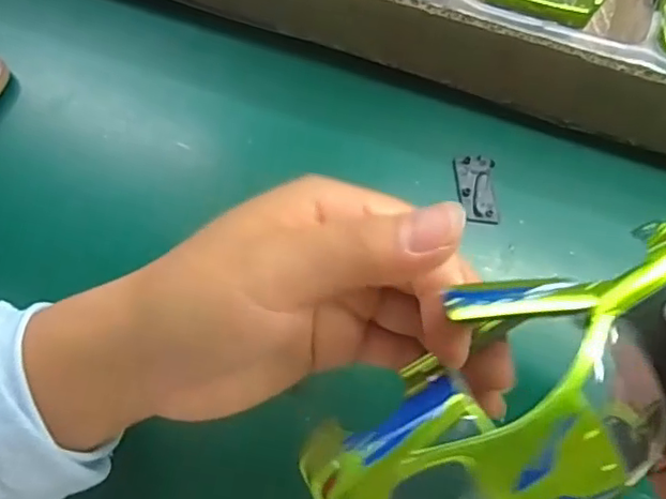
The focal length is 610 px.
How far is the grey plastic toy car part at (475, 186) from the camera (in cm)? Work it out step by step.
Edge pixels: (473, 155), (478, 223)
Real size ≈ 3.2 cm
Size in the image = √((478 − 473)² + (223 − 155)²) = 68 px
Distance from the camera = focal length × real size ÷ size in the image = 610 × 3.2 ÷ 68 = 28.7 cm
